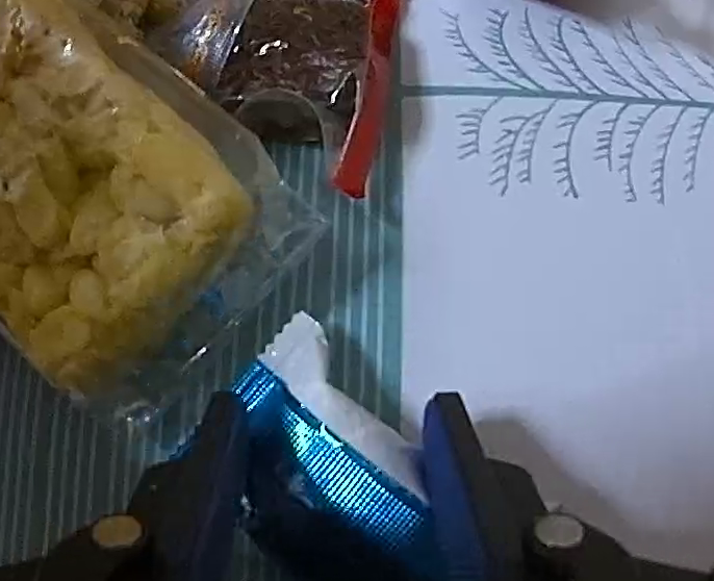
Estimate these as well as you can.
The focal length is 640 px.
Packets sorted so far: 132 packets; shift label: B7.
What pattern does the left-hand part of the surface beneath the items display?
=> Thin, light stripes on blue-green
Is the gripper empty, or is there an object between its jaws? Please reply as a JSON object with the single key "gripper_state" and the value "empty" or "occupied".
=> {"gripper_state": "occupied"}
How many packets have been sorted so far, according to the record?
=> 132 packets
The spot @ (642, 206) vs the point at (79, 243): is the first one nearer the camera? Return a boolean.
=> False
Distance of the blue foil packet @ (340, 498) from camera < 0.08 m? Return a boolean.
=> False
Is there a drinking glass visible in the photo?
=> No, there is not.
